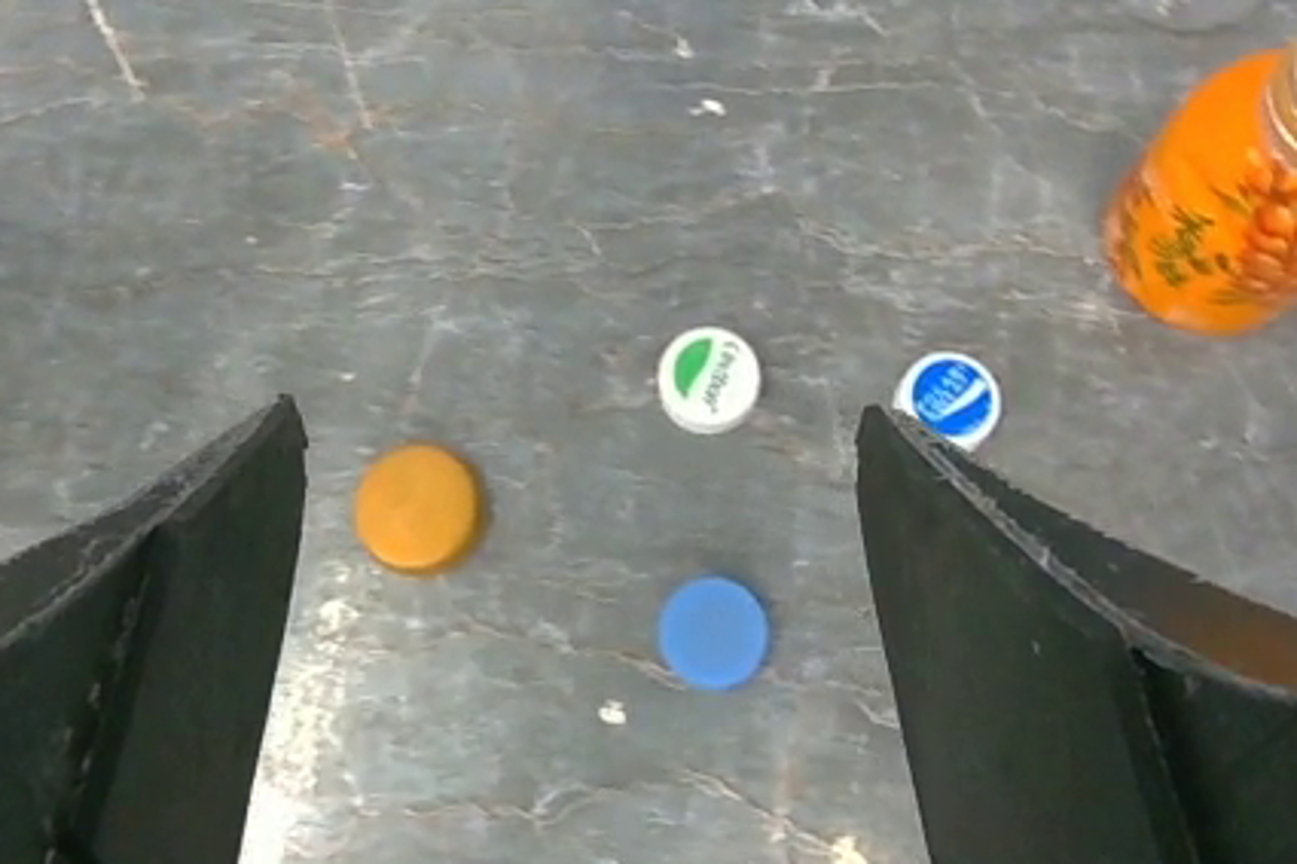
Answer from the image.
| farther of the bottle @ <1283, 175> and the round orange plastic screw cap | the round orange plastic screw cap |
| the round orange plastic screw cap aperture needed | 3.9 centimeters |
